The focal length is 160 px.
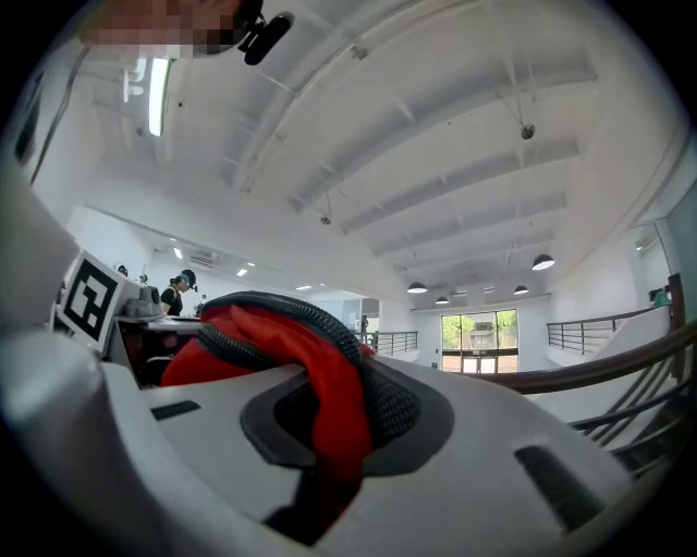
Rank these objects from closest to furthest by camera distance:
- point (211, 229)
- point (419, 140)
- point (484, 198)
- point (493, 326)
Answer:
point (419, 140), point (211, 229), point (484, 198), point (493, 326)

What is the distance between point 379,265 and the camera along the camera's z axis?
18.368ft

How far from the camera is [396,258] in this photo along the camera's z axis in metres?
5.613

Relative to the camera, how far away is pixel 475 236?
3.842 metres

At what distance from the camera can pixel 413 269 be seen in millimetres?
5798

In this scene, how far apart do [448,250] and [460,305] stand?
9.508ft

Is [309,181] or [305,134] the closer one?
[305,134]

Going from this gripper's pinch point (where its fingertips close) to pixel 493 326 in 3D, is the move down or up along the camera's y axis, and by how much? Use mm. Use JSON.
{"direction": "down", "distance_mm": 2289}

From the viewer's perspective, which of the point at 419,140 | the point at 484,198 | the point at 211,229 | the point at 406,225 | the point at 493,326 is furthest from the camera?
the point at 493,326

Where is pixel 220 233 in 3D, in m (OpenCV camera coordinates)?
(-2.309, -0.703, 2.429)

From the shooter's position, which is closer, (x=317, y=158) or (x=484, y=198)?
(x=317, y=158)

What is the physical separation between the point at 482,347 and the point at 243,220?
941.7 cm

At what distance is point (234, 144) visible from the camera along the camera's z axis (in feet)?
5.936

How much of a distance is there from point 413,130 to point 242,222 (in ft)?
10.478

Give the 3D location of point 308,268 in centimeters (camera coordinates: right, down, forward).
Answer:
(-97.8, -11.2, 374.7)

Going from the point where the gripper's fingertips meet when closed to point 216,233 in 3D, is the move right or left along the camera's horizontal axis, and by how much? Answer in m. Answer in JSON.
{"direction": "left", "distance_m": 2.358}

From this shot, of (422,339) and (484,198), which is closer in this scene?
(484,198)

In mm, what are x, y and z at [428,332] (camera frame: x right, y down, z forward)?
(3685, 2826, 7134)

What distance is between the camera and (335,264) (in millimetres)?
4309

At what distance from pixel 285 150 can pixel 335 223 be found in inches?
90.01

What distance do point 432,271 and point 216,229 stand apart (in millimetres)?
6531

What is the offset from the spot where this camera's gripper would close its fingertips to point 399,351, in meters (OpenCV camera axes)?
(2.010, 3.233, 6.190)

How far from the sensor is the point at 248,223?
9.149 feet

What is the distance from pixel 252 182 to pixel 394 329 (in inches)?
260.30

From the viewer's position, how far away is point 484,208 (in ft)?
9.947

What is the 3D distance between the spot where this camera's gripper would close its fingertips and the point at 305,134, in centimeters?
283.7

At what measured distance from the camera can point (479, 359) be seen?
5695mm
